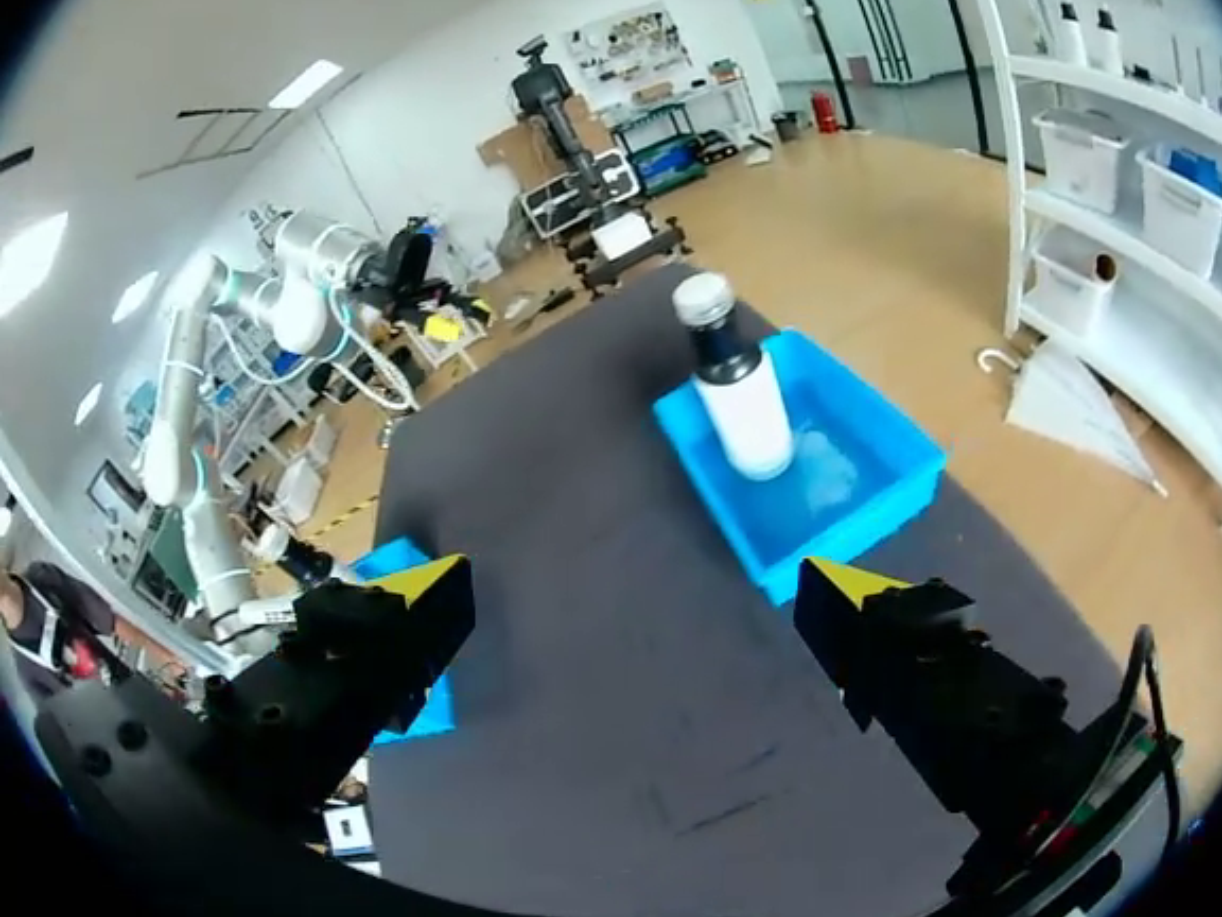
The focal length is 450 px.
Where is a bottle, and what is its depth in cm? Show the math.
Position in the image: (737, 378)
Edges: (698, 392), (772, 360)
Size in pixels = sqrt((772 - 698)**2 + (392 - 360)**2) = 81 px
Real size ~ 6.4 cm
Depth = focal length * real size / size in pixels = 450 * 6.4 / 81 = 35.6 cm
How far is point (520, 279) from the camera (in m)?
3.498
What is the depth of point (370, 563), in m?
0.446
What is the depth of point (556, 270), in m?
3.275
